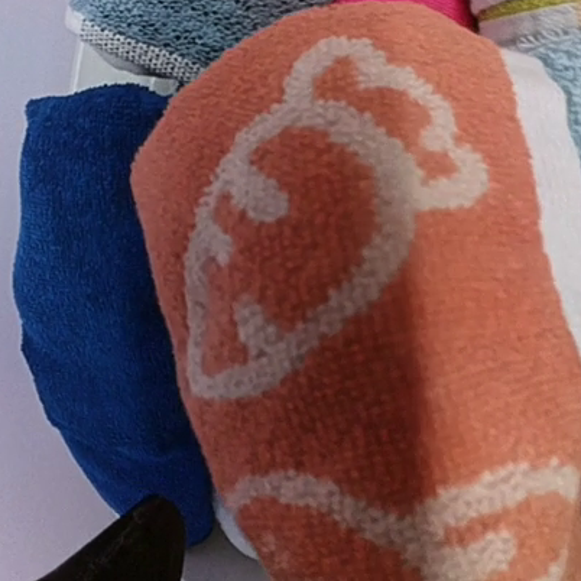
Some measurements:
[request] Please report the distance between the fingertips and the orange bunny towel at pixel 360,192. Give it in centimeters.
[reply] 7.0
